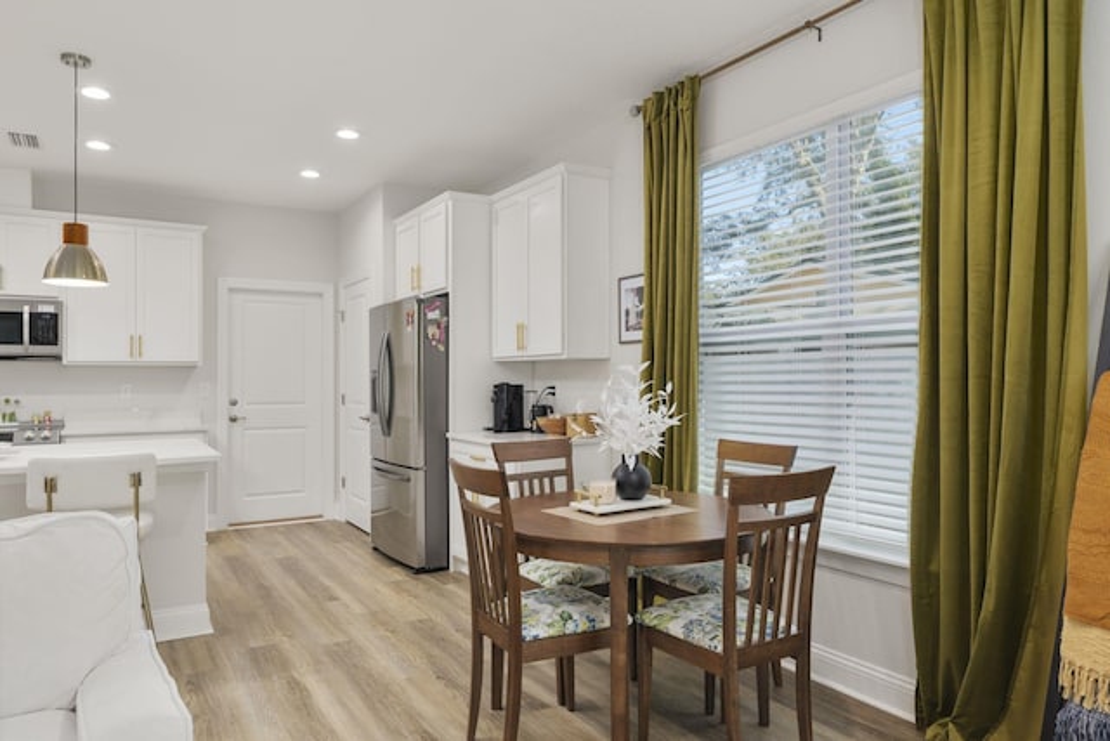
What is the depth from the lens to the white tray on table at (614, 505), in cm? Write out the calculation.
Edges: (573, 509), (671, 502)
True span parallel to the image plane ~ 35.2 cm
Span in pixels = sqrt((671 - 573)**2 + (509 - 502)**2) = 98 px
Focal length ~ 770 px
Depth = focal length * true span / span in pixels = 770 * 35.2 / 98 = 276.6 cm
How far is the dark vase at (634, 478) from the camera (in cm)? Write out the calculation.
Edges: (635, 457), (635, 500)
True span parallel to the image plane ~ 15.7 cm
Span in pixels = 500 - 457 = 43 px
Depth = focal length * true span / span in pixels = 770 * 15.7 / 43 = 281.1 cm
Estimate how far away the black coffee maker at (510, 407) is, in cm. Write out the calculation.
Edges: (507, 382), (508, 432)
True span parallel to the image plane ~ 31.8 cm
Span in pixels = sqrt((508 - 507)**2 + (432 - 382)**2) = 50 px
Depth = focal length * true span / span in pixels = 770 * 31.8 / 50 = 489.7 cm
